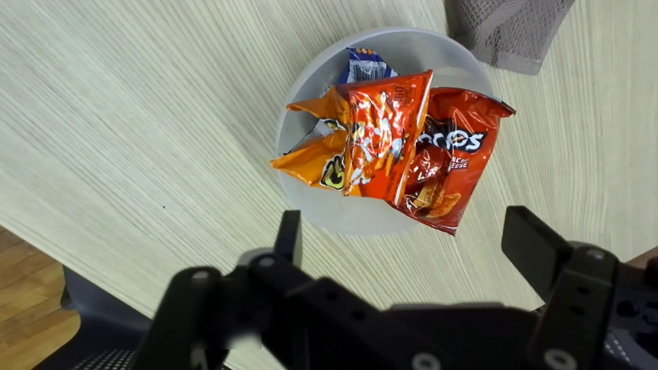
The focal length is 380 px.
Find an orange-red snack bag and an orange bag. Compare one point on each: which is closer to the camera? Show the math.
Orange-red snack bag: at (455, 142), depth ≈ 32.0 cm
Orange bag: at (378, 108), depth ≈ 26.8 cm
Depths: 26.8 < 32.0
Closer: orange bag
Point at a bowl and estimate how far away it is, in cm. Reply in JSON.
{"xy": [417, 50], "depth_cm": 31.7}
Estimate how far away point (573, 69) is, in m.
0.43
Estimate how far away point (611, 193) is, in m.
0.57
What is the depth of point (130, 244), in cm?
42.7
